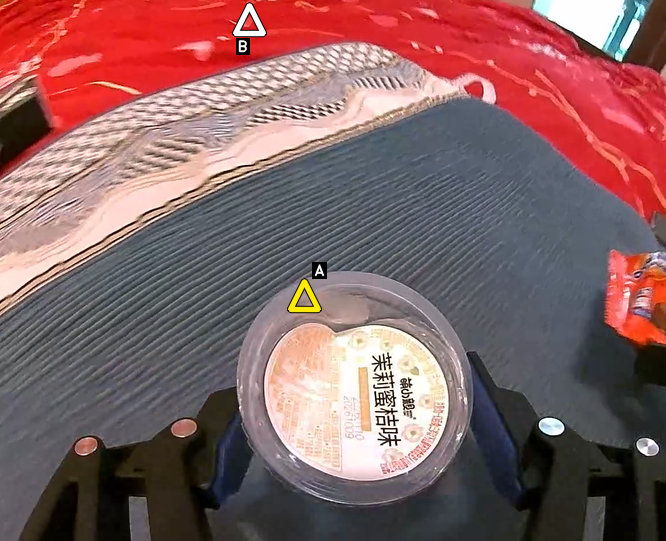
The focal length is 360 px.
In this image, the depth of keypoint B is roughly 45 cm.
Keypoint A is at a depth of 11 cm.
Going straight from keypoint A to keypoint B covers 55 cm.
